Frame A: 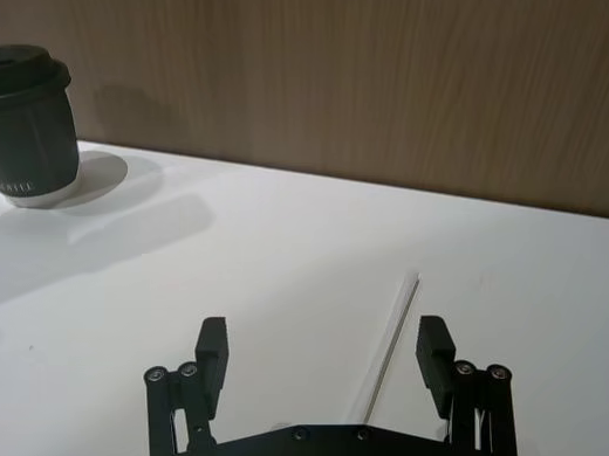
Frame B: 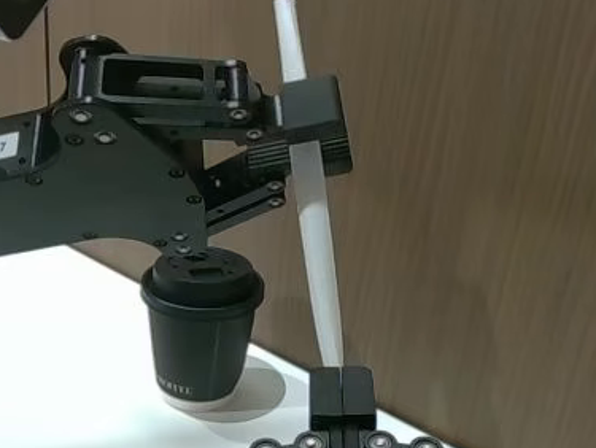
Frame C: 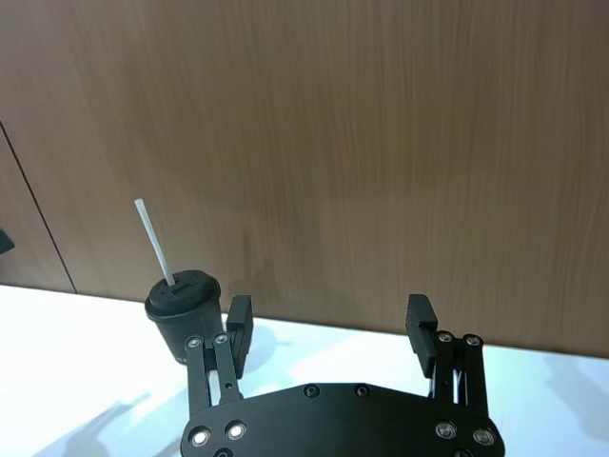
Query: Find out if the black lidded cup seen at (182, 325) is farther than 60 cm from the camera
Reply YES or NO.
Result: NO.
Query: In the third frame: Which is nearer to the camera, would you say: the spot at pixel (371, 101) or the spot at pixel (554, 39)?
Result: The spot at pixel (554, 39).
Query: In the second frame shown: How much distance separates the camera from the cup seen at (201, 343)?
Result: 42.9 cm.
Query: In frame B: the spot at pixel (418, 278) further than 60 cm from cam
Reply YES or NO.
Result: NO.
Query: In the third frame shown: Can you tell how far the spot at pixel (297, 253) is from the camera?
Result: 46.7 cm.
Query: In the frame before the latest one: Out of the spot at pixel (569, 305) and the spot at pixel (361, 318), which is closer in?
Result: The spot at pixel (569, 305).
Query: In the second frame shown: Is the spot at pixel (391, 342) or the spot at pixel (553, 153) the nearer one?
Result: The spot at pixel (553, 153).
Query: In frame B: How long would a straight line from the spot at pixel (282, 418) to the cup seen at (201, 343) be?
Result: 9.0 cm.
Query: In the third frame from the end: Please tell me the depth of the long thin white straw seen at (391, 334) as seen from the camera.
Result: 27.1 cm.
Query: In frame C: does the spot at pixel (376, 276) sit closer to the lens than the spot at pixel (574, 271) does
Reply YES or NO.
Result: NO.
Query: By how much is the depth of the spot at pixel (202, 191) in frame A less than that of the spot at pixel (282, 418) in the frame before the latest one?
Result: 7.9 cm.
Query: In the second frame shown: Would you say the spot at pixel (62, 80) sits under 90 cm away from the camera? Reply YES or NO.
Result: YES.
